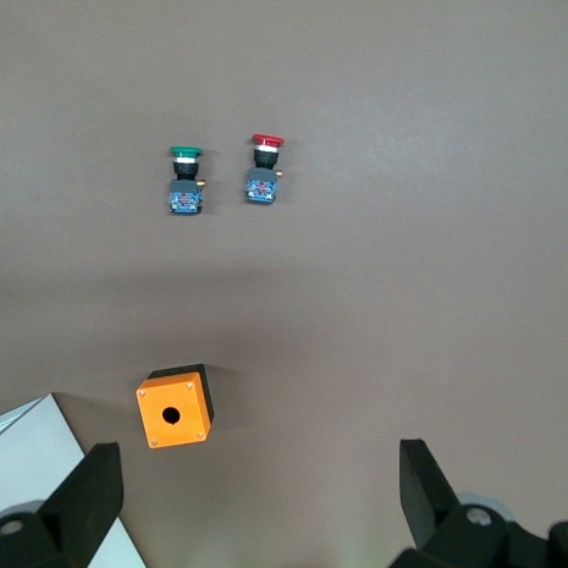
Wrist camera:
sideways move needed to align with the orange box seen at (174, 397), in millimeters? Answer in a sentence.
The horizontal offset in the image from the tool tip to the orange box seen at (174, 397) is 128 millimeters to the left.
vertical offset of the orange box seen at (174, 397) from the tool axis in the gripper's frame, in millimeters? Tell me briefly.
It's 133 millimeters down in the gripper's frame.
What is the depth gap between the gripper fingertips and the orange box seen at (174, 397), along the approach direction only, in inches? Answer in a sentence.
Depth-wise, along the approach, the orange box seen at (174, 397) lies in front of the fingers by 15.5 inches.
